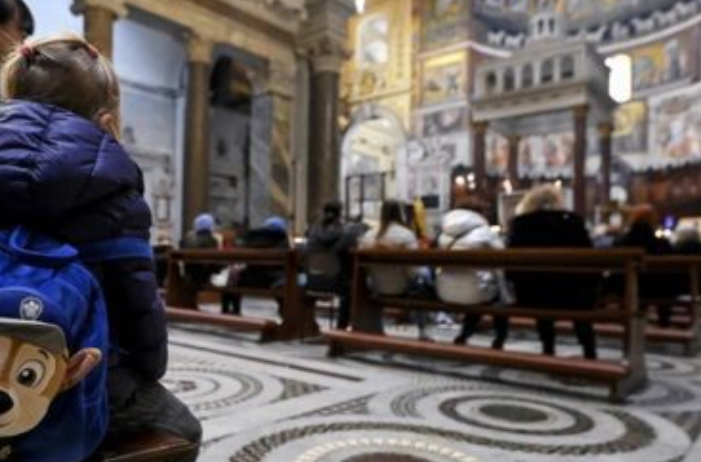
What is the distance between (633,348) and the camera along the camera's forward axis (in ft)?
11.8

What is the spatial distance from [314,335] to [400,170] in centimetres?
2137

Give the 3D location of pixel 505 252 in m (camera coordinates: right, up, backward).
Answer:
(0.92, -0.13, -3.62)

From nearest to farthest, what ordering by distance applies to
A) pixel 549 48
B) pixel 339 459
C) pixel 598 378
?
1. pixel 339 459
2. pixel 598 378
3. pixel 549 48

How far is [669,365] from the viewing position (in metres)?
4.62

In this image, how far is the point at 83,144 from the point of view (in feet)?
3.30

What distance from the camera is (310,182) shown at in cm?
1431

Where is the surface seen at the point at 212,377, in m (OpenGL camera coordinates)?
(-0.89, -0.94, -3.77)

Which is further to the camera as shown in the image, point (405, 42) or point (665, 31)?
point (405, 42)

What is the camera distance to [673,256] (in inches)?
199

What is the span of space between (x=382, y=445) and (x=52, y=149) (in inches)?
77.4

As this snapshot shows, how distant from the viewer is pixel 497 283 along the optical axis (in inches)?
176

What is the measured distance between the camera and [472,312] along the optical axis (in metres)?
4.21

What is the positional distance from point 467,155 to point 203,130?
14353 mm

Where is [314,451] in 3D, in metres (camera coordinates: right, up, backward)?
(-0.15, -0.90, -2.42)

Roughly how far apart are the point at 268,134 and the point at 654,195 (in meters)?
14.4

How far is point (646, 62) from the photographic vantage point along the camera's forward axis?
22.0m

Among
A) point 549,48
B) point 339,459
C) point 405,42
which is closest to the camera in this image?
point 339,459

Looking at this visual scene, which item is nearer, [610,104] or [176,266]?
[176,266]

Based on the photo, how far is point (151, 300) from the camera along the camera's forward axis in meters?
1.21

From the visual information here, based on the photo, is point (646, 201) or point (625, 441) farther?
point (646, 201)

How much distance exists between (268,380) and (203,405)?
68 centimetres

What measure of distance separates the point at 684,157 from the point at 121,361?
75.0 feet
